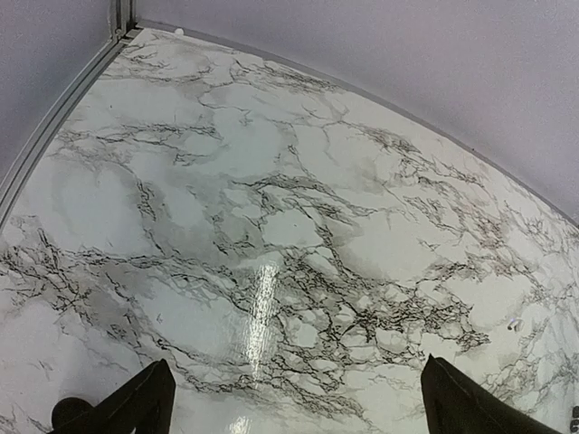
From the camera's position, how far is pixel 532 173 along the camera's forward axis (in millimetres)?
517

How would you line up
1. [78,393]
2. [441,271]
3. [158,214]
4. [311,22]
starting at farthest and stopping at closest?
1. [311,22]
2. [441,271]
3. [158,214]
4. [78,393]

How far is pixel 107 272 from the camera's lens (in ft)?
0.70

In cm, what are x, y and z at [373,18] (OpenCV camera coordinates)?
(10.5, -27.6, 34.0)

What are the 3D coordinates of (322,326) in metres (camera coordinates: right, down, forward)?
(0.024, 0.091, 0.257)

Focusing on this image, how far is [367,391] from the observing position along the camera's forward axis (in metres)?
0.24

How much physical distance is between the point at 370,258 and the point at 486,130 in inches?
14.61

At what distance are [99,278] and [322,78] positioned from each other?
0.37 metres

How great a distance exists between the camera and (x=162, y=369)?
0.09 m

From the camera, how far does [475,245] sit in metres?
0.37

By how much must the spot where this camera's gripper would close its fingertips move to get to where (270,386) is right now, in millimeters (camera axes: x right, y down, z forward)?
(-21, 78, 128)

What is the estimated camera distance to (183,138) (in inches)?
11.31

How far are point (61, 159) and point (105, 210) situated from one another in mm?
79

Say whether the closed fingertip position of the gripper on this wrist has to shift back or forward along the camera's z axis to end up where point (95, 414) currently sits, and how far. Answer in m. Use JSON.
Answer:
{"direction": "back", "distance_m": 0.037}

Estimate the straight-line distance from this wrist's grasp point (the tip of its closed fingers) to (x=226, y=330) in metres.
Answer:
0.15

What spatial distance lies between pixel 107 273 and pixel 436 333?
32.6 centimetres

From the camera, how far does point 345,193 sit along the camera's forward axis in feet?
1.07

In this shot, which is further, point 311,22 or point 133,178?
point 311,22

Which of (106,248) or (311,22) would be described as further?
(311,22)

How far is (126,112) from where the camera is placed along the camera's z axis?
27.7cm

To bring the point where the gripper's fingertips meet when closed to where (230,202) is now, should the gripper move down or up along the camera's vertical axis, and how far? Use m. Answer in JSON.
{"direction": "up", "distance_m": 0.072}

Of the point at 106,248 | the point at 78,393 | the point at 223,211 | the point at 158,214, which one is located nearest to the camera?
the point at 78,393

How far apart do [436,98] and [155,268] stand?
0.47 m

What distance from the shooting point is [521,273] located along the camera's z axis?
39.2 cm

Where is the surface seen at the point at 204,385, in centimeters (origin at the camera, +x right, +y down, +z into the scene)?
(-7.0, 12.5, 20.5)

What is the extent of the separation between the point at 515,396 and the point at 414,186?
12.90 inches

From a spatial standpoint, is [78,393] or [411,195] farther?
[411,195]
